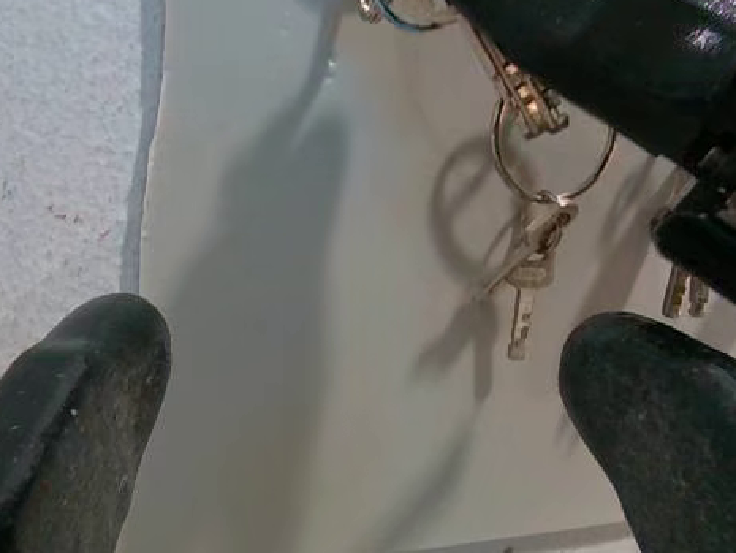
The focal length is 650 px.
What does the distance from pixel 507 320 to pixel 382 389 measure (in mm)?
49

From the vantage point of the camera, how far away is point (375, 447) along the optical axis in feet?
0.702

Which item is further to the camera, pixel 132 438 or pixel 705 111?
pixel 705 111

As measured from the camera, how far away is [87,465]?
67 mm

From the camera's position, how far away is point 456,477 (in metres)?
0.234

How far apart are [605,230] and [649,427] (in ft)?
0.516

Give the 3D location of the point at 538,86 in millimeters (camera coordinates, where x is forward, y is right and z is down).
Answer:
(141, 37, -41)

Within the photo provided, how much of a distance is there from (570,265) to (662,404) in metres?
0.151

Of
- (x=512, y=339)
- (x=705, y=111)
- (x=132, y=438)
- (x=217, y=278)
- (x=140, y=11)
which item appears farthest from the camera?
(x=512, y=339)

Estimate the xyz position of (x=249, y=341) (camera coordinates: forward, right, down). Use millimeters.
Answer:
(183, -34, 19)

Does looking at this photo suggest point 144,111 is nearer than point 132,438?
No

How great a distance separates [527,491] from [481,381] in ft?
0.194

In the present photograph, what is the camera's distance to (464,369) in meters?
0.219

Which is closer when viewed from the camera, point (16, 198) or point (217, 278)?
point (16, 198)

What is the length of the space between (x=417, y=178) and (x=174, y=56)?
76 mm

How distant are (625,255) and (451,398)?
0.081m

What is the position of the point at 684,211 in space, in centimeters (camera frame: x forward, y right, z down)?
(12.2, 5.8, -1.2)

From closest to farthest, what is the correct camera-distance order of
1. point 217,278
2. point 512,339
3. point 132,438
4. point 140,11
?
point 132,438 < point 140,11 < point 217,278 < point 512,339

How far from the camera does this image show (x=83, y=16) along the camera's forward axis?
0.148 meters

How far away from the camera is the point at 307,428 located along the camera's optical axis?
0.201 meters

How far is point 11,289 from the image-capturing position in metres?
0.158

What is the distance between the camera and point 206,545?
0.655ft

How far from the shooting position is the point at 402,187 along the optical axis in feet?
0.622
